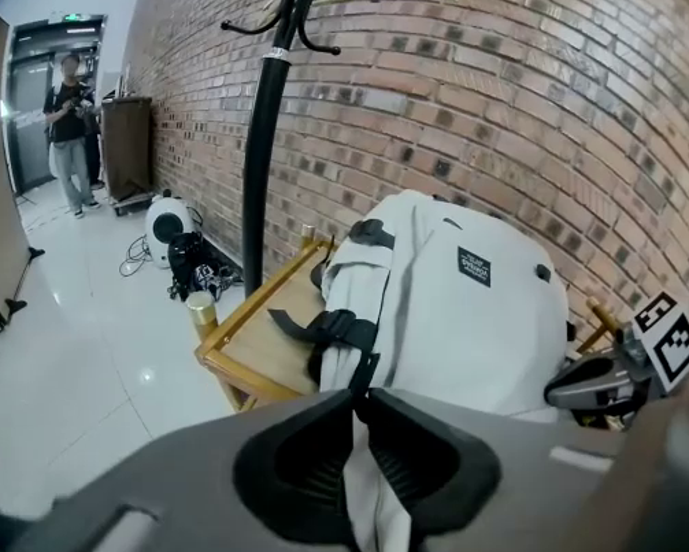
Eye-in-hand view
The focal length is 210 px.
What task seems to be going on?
Gripping a strap on a backpack
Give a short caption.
Gripper at a white backpack by a brick wall
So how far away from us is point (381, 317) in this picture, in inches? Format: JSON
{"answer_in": 6.2}
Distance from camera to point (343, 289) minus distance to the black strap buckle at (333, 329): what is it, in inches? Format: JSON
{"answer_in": 1.5}
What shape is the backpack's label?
The label on the backpack is rectangular.
